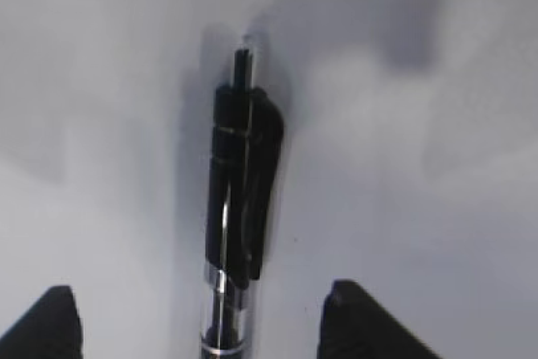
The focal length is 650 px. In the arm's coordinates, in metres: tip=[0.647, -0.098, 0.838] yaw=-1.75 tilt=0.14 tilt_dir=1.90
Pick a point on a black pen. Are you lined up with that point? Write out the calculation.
Black pen: at (231, 272)
Where the gripper would land: (210, 207)
Error right in the picture: about 0.006 m
Error up in the picture: about -0.016 m
Picture right, in the arm's axes = (cos(yaw), sin(yaw)) = (cos(-1.75), sin(-1.75)) = (-0.178, -0.984)
Picture up, in the arm's axes = (-sin(yaw), cos(yaw)) = (0.984, -0.178)
Move = error right * picture right + error up * picture up = 0.006 * (-0.178, -0.984) + (-0.016) * (0.984, -0.178) = (-0.017, -0.003) m
Goal = tip + move = (0.647, -0.098) + (-0.017, -0.003) = (0.630, -0.101) m
Length of the move = sqrt((-0.017)^2 + (-0.003)^2) = 0.017 m
Lined up (within 0.02 m)? 0.017 < 0.02, so yes
